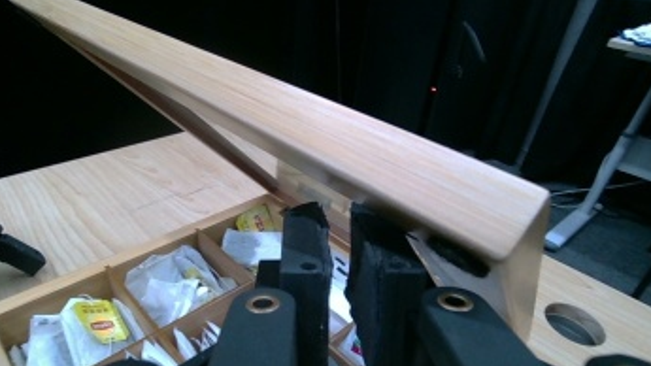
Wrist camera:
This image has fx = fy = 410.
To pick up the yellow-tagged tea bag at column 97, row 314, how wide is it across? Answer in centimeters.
The real-world width of the yellow-tagged tea bag at column 97, row 314 is close to 2.1 cm.
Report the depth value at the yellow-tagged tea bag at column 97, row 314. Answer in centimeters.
The yellow-tagged tea bag at column 97, row 314 appears at a camera distance of 25.2 cm.
